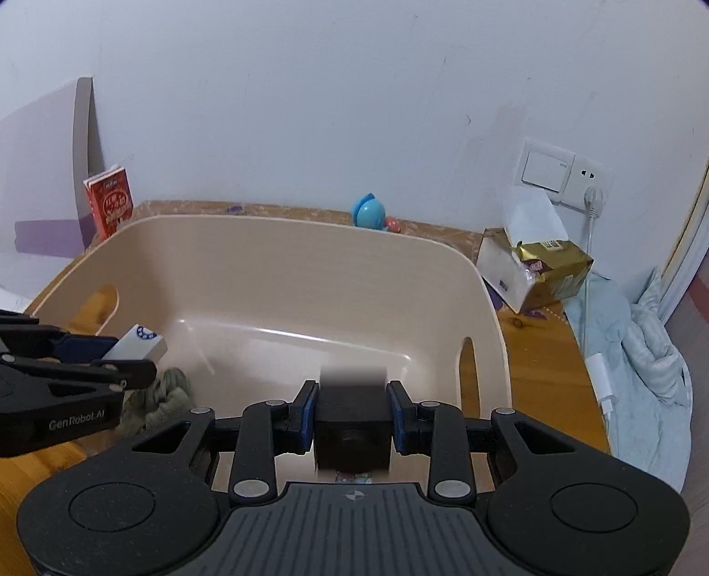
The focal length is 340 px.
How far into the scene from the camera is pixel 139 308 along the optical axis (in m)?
0.277

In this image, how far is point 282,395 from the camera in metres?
0.266

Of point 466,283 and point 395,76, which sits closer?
point 466,283

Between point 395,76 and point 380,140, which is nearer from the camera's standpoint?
point 395,76

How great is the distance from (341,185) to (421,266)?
1.024 ft

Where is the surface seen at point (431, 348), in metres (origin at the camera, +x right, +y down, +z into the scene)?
(0.066, 0.051, 0.282)

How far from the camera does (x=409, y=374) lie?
11.34 inches

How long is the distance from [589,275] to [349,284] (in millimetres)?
492

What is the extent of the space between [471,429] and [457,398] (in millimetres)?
130

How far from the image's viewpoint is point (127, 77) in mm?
432

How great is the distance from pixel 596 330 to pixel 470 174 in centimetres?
30.8

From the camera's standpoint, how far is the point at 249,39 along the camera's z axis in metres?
0.397

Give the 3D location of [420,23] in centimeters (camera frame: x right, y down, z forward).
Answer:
(9.0, -36.5, 35.8)

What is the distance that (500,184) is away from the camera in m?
0.478

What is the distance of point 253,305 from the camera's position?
31.4 cm

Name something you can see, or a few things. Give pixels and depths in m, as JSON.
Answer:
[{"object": "black cube", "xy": [351, 424], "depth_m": 0.110}]

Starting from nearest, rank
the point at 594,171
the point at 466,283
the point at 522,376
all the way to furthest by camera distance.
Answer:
the point at 466,283 → the point at 522,376 → the point at 594,171

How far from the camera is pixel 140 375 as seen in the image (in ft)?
0.575
